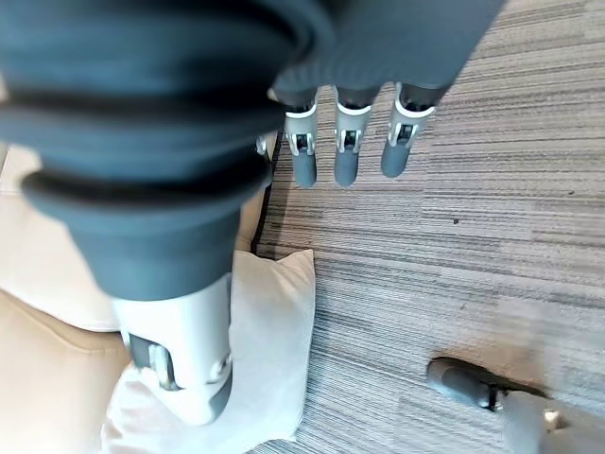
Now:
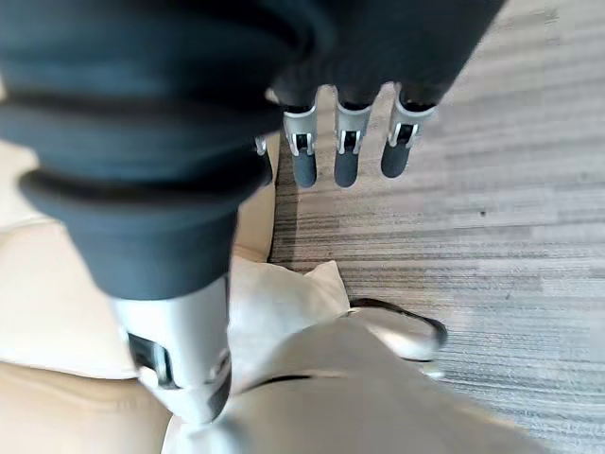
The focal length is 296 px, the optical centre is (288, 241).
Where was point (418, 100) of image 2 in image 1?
on the gripper
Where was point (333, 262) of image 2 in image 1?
[310, 251]
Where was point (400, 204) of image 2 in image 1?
[379, 203]
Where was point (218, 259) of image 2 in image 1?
on the gripper
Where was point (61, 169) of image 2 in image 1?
on the gripper
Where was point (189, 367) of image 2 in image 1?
on the gripper
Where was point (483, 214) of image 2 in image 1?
[456, 222]
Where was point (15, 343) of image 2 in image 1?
[30, 287]
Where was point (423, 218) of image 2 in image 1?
[398, 218]
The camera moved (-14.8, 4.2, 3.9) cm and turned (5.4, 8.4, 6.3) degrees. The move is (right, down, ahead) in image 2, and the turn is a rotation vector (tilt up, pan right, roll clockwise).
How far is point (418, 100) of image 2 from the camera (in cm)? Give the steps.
Same point in image 1: it moves with the camera, so can't triangulate
Depth ≈ 11.2 cm
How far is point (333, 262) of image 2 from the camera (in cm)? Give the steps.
Same point in image 1: (310, 251)
Lens distortion: small
Without the rotation = (310, 251) rotated by (-5.4, -8.4, -6.3) degrees = (269, 279)
Shift in x = 269 − 333 = -64 px
Pixels from centre = 269 − 288 = -19 px
Depth = (focal length × move right − pixels from centre × move ahead) / shift = (296 × (-14.8) − (-19) × 3.9) / (-64) = (-4380.8 − (-74.1)) / (-64) = -4306.7 / (-64) = 67.3 cm
